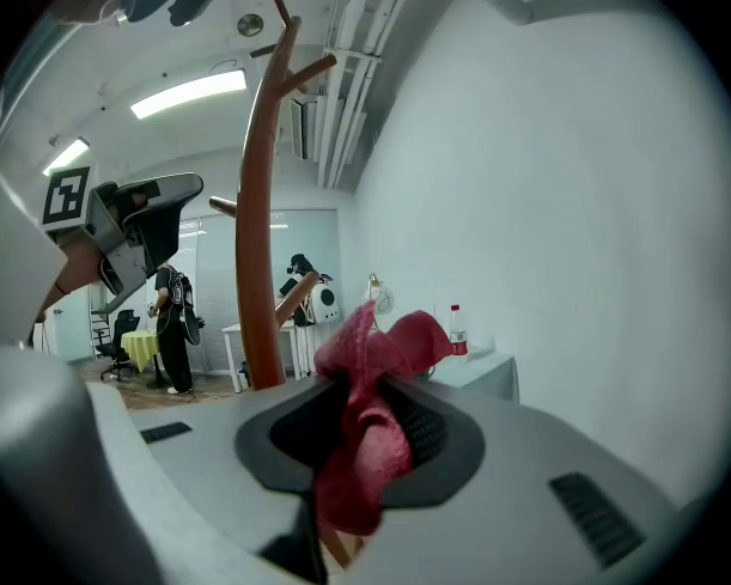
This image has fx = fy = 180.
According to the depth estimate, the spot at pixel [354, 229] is 2.68 m from the camera.
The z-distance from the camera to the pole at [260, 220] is 0.14 m.
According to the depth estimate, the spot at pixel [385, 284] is 1.78 m from the camera.
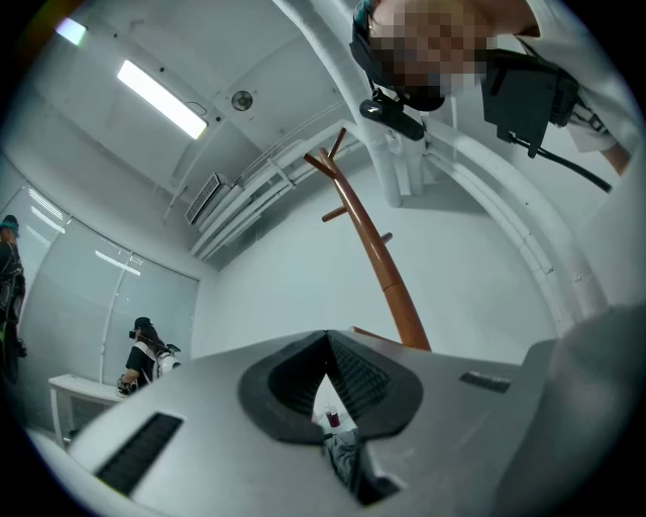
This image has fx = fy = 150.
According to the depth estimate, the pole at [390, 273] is 0.20 m from the camera.
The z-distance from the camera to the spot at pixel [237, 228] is 1.84 m.
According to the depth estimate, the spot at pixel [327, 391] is 0.82 m from the camera.
